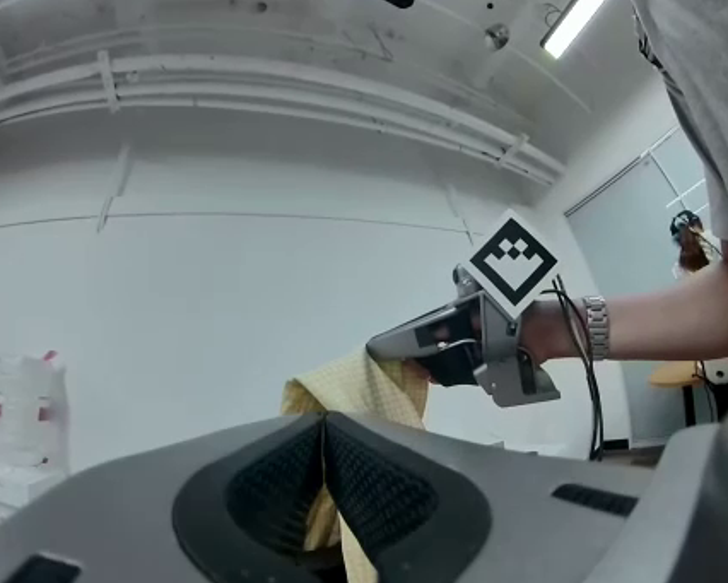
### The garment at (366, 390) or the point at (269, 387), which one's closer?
garment at (366, 390)

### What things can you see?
Two grippers, a yellow checked cloth, an arm wearing a metal-banded watch or bracelet, a black-and-white marker, white pipes, a ceiling light and a person in the background.

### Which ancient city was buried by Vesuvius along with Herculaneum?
Pompeii was buried along with Herculaneum when Vesuvius erupted in AD 79.

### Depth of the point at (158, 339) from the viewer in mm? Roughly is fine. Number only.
930

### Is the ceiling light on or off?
On.

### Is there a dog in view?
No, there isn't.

